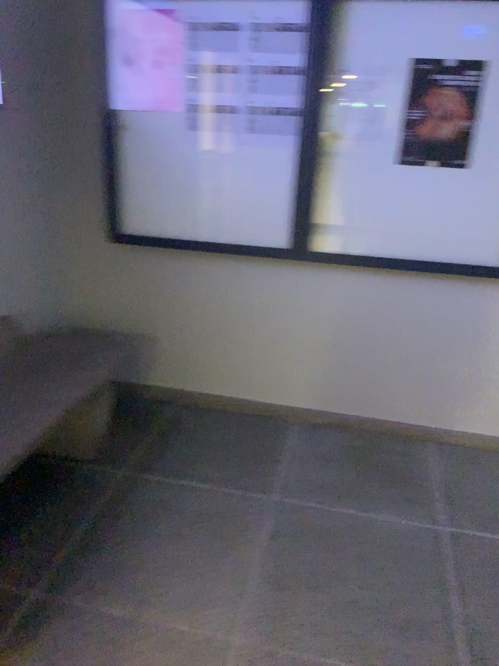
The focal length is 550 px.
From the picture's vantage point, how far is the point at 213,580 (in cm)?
188

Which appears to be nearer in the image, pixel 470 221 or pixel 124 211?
pixel 470 221

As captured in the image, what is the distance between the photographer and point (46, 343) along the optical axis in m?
2.64

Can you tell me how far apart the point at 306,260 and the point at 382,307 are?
43 centimetres

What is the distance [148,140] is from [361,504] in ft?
6.21

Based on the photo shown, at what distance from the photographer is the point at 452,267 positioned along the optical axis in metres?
2.50

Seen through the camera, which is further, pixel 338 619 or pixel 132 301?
pixel 132 301

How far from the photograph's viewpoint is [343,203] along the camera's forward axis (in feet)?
8.23

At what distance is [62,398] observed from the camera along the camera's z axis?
82.8 inches

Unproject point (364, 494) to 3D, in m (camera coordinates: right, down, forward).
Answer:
(0.49, 0.72, 2.35)

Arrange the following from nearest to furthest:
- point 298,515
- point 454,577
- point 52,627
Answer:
1. point 52,627
2. point 454,577
3. point 298,515

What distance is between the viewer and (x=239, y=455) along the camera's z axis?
260 cm

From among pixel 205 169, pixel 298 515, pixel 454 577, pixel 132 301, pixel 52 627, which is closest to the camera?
pixel 52 627

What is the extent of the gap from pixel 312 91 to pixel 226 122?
0.40 m

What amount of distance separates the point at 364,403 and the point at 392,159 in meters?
1.20

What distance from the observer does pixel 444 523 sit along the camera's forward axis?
221 cm

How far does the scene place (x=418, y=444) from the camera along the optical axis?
274 cm

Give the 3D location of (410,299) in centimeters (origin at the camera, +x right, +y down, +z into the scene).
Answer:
(77, -13, 260)

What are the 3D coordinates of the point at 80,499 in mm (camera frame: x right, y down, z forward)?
(-681, 704, 2232)

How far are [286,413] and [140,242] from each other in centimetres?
116

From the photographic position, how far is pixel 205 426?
282 cm

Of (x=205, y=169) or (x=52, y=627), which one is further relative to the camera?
(x=205, y=169)

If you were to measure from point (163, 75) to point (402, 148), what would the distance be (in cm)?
111
